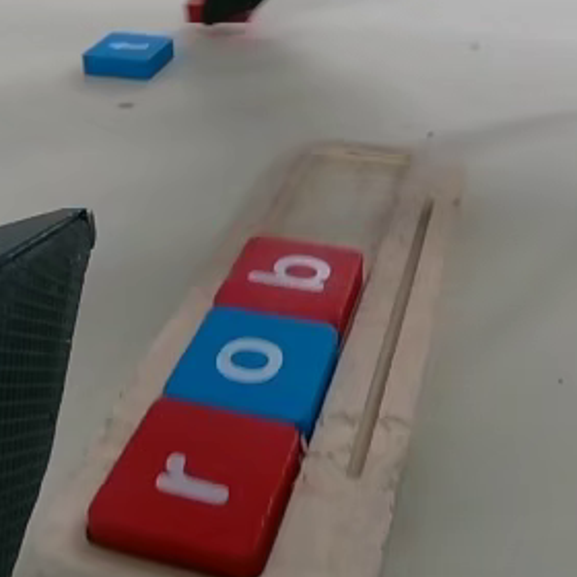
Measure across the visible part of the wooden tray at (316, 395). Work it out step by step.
Physical span ~ 6.0 cm
Edge pixels: (149, 350), (411, 421)
Span in the image = sqrt((411 - 149)**2 + (421 - 350)**2) = 271 px
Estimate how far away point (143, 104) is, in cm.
32.0
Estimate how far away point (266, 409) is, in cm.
16.0
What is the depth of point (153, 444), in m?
0.151
